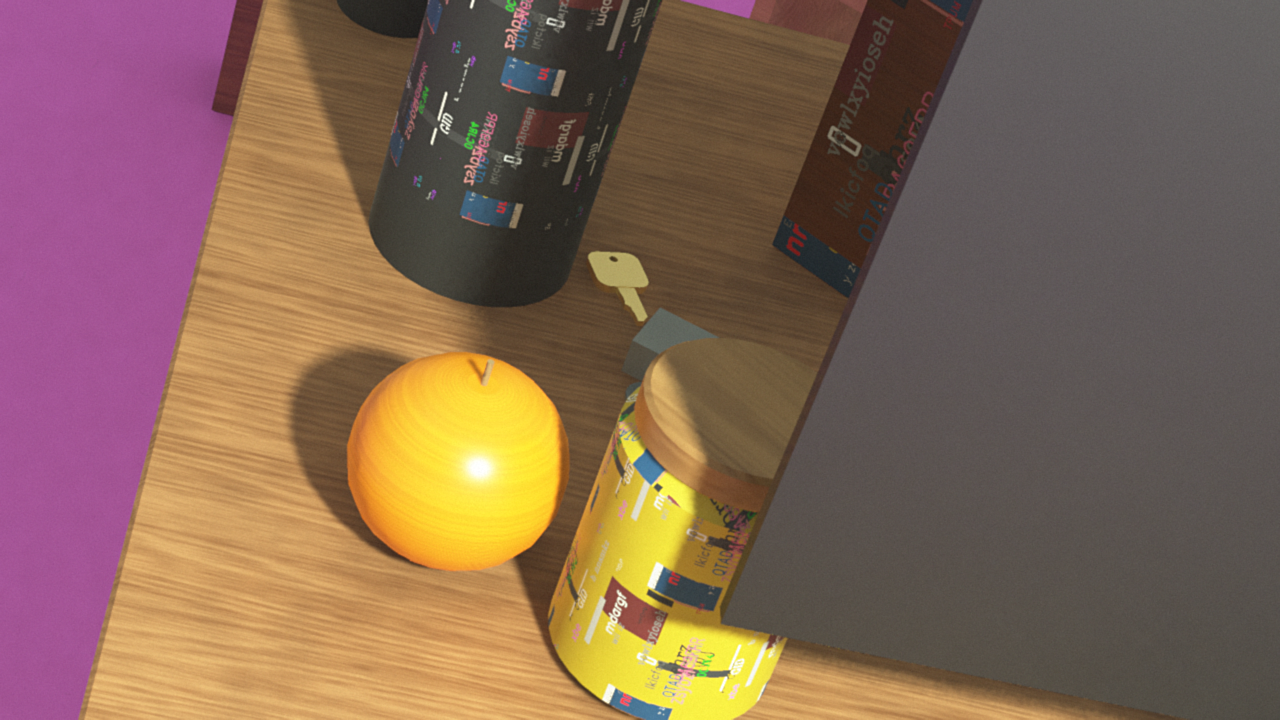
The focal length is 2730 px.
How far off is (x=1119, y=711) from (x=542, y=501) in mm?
243

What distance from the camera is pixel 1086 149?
76.0cm

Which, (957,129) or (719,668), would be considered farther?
(719,668)

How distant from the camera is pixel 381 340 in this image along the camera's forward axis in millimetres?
1079

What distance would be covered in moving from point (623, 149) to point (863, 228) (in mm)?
127

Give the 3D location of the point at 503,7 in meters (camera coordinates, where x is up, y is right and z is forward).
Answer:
(0.134, -0.052, 1.035)

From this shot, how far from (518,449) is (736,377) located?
0.08m

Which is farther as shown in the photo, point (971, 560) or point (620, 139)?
point (620, 139)

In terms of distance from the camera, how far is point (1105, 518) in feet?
2.77

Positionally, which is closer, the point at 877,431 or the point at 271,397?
the point at 877,431

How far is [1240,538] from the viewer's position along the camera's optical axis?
0.85 meters

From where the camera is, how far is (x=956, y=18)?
3.649 ft

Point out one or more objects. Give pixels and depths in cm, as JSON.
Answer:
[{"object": "key", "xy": [620, 280], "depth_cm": 115.1}]

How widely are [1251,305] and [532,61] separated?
347mm

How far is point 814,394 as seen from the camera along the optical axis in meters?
0.81

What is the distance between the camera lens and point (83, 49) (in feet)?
8.70

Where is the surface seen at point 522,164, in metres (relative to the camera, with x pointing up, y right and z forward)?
(0.077, -0.046, 1.073)

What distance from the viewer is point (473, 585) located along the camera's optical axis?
98.3 cm
